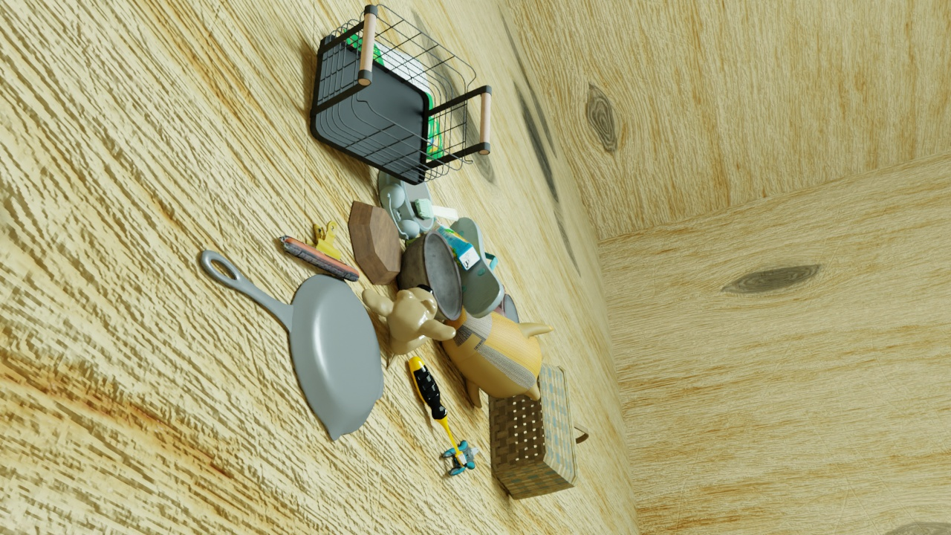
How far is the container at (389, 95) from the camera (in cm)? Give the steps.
Opposite edges: (312, 97), (491, 96)
True size across the view ≈ 25.1 cm
Size in pixels = √((491 - 312)² + (97 - 96)²) = 179 px
Focal length ≈ 680 px
Depth = focal length × true size / size in pixels = 680 × 25.1 / 179 = 95.4 cm
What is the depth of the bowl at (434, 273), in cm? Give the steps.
Opposite edges: (436, 232), (436, 318)
True size across the view ≈ 13.6 cm
Size in pixels = 318 - 232 = 86 px
Depth = focal length × true size / size in pixels = 680 × 13.6 / 86 = 107.5 cm
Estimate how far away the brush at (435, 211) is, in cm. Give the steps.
Opposite edges: (414, 208), (456, 210)
True size across the view ≈ 7.1 cm
Size in pixels = √((456 - 414)² + (210 - 208)²) = 42 px
Depth = focal length × true size / size in pixels = 680 × 7.1 / 42 = 115.0 cm
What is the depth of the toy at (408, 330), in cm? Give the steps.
Opposite edges: (364, 290), (392, 362)
True size across the view ≈ 10.6 cm
Size in pixels = √((392 - 364)² + (362 - 290)²) = 77 px
Depth = focal length × true size / size in pixels = 680 × 10.6 / 77 = 93.6 cm
